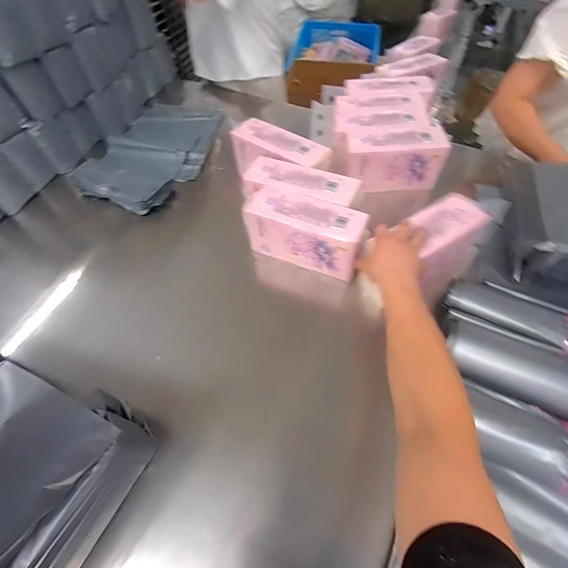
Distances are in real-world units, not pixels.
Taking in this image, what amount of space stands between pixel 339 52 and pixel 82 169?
7.600ft

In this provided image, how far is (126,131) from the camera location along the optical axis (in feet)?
3.368

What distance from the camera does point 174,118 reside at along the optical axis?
1077mm

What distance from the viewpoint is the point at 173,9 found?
4.626 feet

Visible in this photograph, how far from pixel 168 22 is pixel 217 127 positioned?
2.581ft

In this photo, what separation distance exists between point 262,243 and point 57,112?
0.698 m

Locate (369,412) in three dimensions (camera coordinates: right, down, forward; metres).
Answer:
(0.197, 0.294, 0.717)

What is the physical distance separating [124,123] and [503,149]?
3.940 ft

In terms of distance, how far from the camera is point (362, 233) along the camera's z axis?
59.4 cm

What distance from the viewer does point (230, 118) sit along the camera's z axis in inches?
40.77

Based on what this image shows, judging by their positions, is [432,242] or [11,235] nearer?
[432,242]

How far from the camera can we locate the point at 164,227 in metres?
0.867

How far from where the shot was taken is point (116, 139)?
98.5cm

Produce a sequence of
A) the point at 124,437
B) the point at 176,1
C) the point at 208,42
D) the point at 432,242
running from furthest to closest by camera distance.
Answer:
the point at 176,1
the point at 208,42
the point at 432,242
the point at 124,437

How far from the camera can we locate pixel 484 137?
0.994m

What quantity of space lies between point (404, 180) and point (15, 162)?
981 millimetres

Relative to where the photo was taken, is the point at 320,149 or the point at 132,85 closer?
the point at 320,149

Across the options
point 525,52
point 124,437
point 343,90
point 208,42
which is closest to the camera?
point 124,437

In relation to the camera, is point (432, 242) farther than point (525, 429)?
Yes

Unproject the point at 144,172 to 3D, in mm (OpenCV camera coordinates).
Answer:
(-366, -294, 858)

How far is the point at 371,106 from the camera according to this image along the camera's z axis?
2.703ft

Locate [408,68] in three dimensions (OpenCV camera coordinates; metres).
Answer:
(0.395, -0.680, 0.976)

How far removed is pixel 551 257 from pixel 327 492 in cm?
64.5
